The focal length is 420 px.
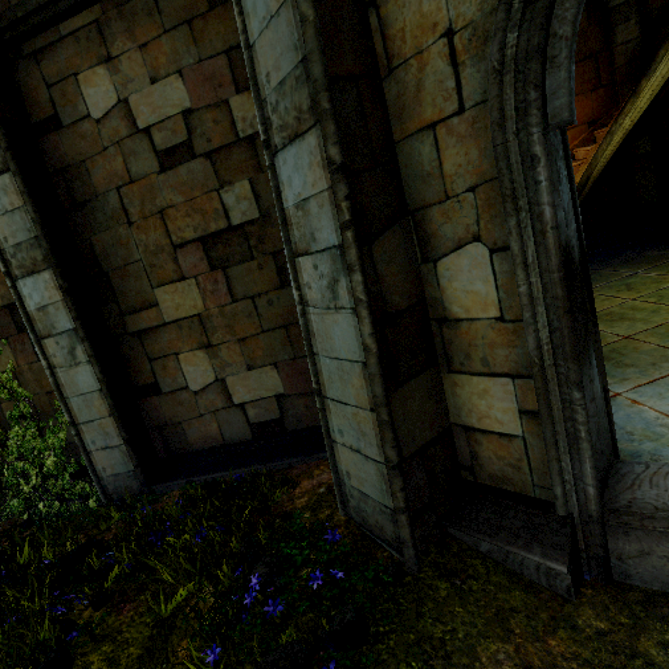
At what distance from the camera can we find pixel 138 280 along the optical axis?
532 centimetres

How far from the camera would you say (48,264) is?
193 inches

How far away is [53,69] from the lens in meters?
4.93

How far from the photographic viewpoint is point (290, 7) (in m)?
2.64

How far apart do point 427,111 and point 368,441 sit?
235cm

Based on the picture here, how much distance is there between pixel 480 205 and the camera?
2750 mm

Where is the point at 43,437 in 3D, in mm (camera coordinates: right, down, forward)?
(-4003, 1416, 5713)

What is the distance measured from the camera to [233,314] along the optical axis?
519cm

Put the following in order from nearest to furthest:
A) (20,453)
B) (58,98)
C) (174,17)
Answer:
(174,17), (58,98), (20,453)

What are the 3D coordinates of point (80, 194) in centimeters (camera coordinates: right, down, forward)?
(-318, -175, 521)

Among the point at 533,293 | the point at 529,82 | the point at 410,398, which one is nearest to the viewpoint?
the point at 529,82

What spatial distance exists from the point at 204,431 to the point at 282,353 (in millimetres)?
1586

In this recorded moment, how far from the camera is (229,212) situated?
4.93 m

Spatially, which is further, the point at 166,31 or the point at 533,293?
the point at 166,31

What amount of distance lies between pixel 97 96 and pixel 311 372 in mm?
4258

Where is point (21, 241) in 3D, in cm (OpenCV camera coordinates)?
(-368, -109, 489)

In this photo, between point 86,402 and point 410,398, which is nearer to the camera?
point 410,398

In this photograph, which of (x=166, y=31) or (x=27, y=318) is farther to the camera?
(x=27, y=318)

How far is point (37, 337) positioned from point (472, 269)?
5.14 meters

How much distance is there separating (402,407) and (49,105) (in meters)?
5.47

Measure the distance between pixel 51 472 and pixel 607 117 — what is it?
40.1 ft

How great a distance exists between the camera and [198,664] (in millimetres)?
2726

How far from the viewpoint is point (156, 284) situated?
5.28 meters
